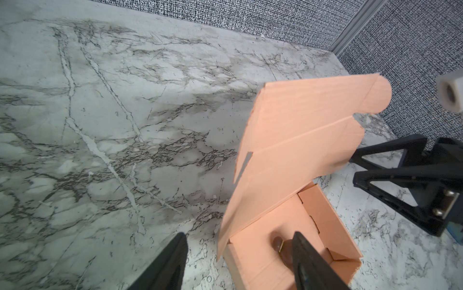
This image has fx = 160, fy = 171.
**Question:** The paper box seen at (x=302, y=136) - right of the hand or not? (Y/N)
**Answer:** Y

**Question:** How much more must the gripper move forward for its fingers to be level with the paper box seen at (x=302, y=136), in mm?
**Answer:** 47 millimetres

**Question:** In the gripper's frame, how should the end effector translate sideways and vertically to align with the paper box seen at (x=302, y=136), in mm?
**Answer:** 48 millimetres to the right and 41 millimetres up

